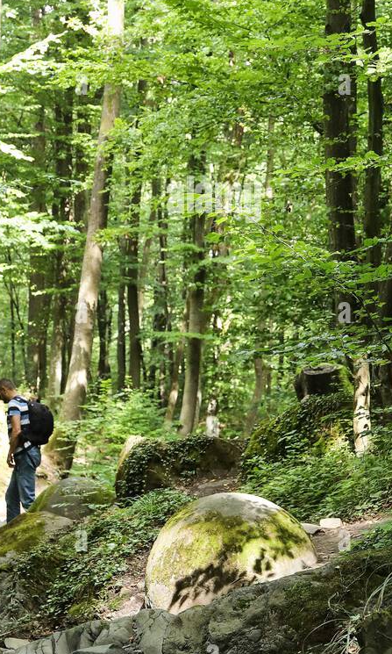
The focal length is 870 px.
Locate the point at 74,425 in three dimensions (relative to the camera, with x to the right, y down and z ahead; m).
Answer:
(-2.28, 1.82, 16.66)

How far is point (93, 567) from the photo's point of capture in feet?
28.5

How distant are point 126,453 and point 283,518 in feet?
16.6

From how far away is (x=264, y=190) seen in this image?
19.7 meters

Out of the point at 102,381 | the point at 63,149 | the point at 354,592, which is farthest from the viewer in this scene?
the point at 63,149

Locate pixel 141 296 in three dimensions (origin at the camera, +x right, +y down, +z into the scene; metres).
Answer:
(-1.63, -0.94, 26.22)

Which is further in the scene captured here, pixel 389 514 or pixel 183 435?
pixel 183 435

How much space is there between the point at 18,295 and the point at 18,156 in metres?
23.5

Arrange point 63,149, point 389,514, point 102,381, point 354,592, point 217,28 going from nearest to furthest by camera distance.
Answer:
point 354,592
point 389,514
point 217,28
point 102,381
point 63,149

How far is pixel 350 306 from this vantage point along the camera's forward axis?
9.85 meters

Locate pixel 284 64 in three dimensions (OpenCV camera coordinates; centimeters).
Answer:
(103, -304, 985)

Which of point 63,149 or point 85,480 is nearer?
point 85,480

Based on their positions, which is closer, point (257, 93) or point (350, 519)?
point (350, 519)

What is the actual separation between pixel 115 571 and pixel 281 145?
842 cm

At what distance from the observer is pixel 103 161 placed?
1719 centimetres

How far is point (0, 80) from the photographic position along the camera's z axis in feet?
67.2

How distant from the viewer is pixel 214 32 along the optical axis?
33.2 feet

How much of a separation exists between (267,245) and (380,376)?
3.80m

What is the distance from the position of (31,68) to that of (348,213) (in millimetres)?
8540

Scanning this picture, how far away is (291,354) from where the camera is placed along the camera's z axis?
259 inches

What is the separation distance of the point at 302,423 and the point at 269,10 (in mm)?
4931

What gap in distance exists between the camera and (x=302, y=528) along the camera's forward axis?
24.9 ft

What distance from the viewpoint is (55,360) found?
22507mm
